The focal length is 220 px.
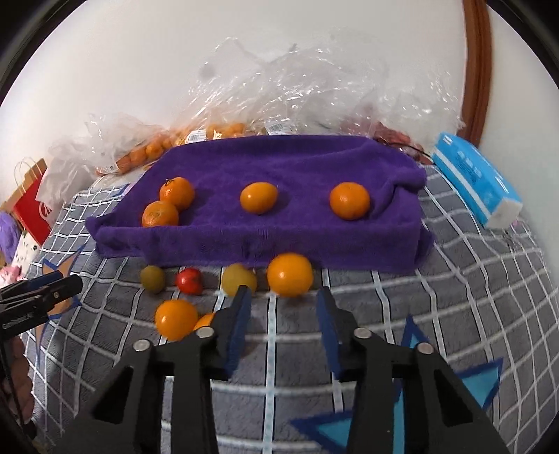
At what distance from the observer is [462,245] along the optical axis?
172mm

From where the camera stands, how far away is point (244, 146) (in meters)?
0.31

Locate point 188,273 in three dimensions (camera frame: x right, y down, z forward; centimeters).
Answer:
(-7.6, 2.9, 15.8)

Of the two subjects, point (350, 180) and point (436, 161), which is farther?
point (436, 161)

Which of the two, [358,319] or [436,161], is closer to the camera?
[358,319]

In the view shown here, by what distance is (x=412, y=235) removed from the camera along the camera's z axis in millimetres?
155

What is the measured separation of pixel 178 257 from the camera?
178 mm

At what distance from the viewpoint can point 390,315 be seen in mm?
140

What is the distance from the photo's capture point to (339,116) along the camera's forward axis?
29.7 centimetres

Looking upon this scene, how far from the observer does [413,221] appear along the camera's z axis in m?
0.16

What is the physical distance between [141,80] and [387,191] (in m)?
0.58

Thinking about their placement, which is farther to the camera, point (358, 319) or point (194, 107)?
point (194, 107)

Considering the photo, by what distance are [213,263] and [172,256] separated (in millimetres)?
40

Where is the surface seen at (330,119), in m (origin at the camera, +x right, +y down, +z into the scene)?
(0.076, -0.191, 0.307)

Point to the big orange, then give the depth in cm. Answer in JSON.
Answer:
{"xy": [290, 275], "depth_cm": 15.0}

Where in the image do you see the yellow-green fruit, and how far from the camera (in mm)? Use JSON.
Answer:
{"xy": [238, 278], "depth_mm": 154}

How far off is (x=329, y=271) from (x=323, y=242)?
28mm

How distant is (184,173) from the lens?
29.5 centimetres

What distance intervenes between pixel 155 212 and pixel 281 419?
0.689ft
